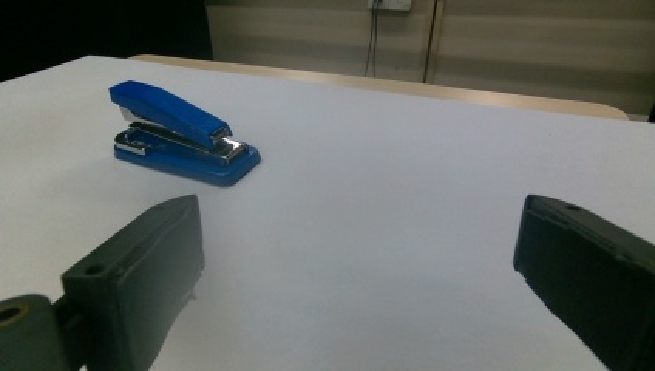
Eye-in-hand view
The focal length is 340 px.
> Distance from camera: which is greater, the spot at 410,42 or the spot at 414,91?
Of the spot at 410,42 and the spot at 414,91, the one farther from the camera is the spot at 410,42.
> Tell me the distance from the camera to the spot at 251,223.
The spot at 251,223 is at a depth of 0.23m.
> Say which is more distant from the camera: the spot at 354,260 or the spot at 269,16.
Between the spot at 354,260 and the spot at 269,16, the greater distance from the camera belongs to the spot at 269,16.
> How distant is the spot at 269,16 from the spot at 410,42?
distance from the spot at 410,42 to the spot at 269,16 is roughly 0.63m
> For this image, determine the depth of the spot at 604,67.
Along the camera's viewing axis, the spot at 604,67 is 1.22m out.
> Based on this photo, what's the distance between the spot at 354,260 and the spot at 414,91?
The 3D distance between the spot at 354,260 and the spot at 414,91 comes to 0.33m.
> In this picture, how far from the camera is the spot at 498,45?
The camera sees the spot at 498,45 at a depth of 1.30m.
